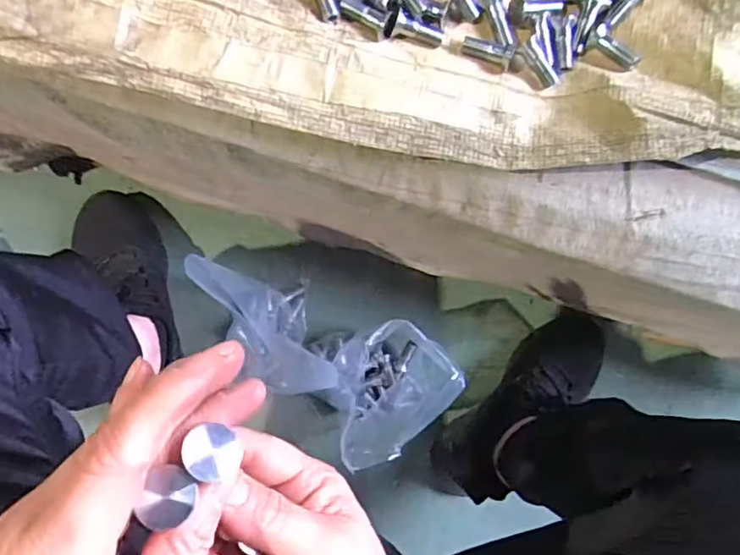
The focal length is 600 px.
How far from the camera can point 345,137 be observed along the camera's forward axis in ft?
1.24

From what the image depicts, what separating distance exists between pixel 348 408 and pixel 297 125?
366mm

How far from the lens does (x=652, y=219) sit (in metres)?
0.42

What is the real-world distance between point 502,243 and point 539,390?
214 mm

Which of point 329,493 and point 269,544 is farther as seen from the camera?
point 329,493

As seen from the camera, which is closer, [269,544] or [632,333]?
[269,544]

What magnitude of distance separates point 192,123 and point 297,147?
0.227 feet

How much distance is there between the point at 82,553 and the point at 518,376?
20.68 inches

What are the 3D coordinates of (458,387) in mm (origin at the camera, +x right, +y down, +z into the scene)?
(75, 94, 510)

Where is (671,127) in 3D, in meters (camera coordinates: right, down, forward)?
(0.186, -0.093, 0.369)

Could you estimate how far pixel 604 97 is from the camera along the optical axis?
1.276 ft

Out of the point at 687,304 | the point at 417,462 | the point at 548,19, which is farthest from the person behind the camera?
the point at 417,462

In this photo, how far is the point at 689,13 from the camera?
409 mm

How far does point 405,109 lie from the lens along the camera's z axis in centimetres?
38.0

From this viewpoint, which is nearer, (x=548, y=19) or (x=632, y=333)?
(x=548, y=19)

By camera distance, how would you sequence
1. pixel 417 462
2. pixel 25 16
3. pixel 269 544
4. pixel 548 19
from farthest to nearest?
1. pixel 417 462
2. pixel 548 19
3. pixel 25 16
4. pixel 269 544

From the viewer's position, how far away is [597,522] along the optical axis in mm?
366

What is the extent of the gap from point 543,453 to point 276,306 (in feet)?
1.01

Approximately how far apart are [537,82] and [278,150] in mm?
182

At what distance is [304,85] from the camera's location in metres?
0.38

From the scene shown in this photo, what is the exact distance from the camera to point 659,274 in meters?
0.45

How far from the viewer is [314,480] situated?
25.7 cm

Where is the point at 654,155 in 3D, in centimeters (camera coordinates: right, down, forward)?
(17.3, -7.4, 36.4)
